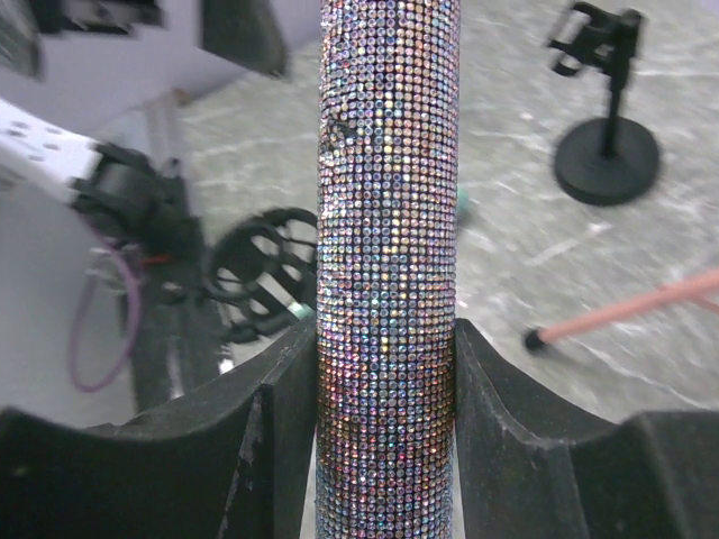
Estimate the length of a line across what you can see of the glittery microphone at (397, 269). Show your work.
Actual span: about 3.5 cm
Edge pixels: (318, 268), (454, 270)
Apparent span = sqrt((454 - 318)^2 + (270 - 268)^2) = 136 px
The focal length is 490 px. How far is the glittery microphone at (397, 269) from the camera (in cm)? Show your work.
Distance from the camera = focal length * actual span / apparent span = 490 * 3.5 / 136 = 12.6 cm
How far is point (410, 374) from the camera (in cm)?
11.7
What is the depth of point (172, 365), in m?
0.550
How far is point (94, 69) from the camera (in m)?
0.716
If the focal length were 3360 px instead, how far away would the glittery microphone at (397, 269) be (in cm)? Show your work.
Distance from the camera = focal length * actual span / apparent span = 3360 * 3.5 / 136 = 86.5 cm
